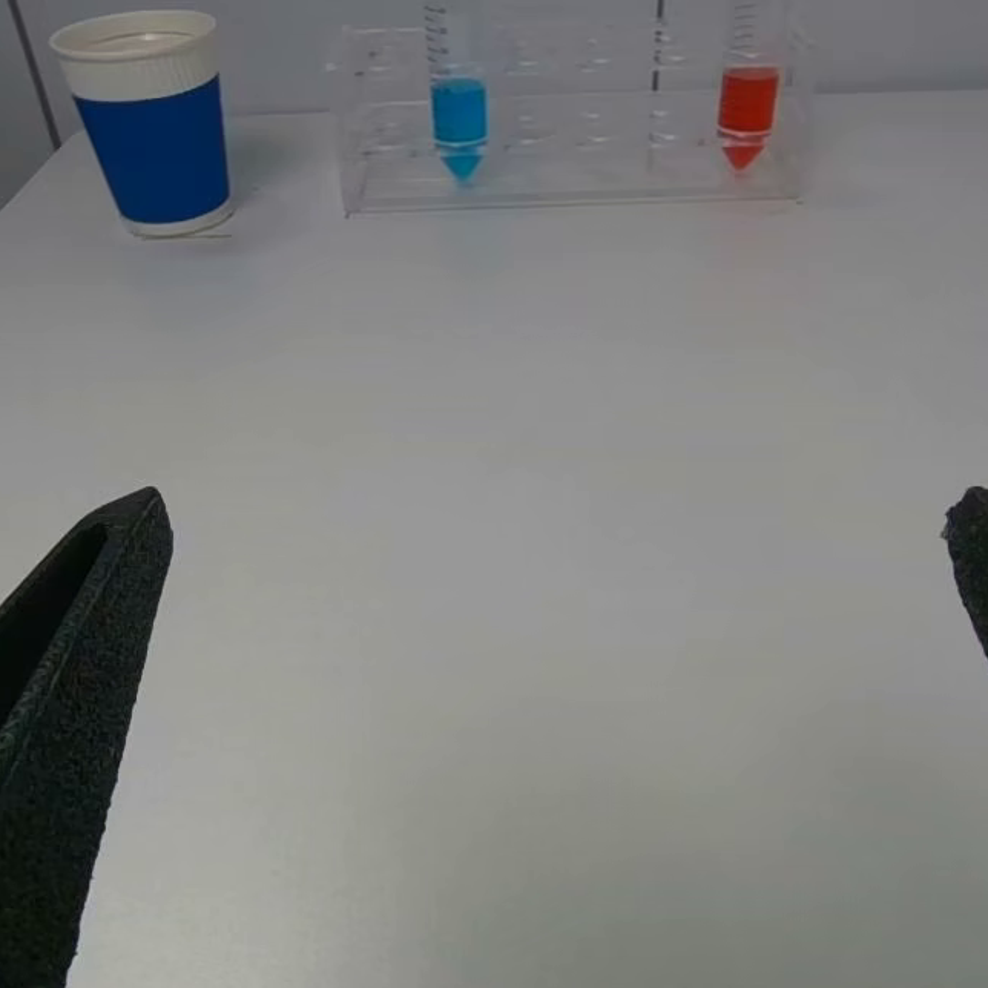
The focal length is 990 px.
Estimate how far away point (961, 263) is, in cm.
46.4
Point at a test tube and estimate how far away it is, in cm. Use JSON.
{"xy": [459, 102], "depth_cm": 50.5}
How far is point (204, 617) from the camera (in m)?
0.304
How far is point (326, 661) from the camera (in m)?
0.288
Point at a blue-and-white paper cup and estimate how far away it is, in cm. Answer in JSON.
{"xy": [138, 55], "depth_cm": 45.5}
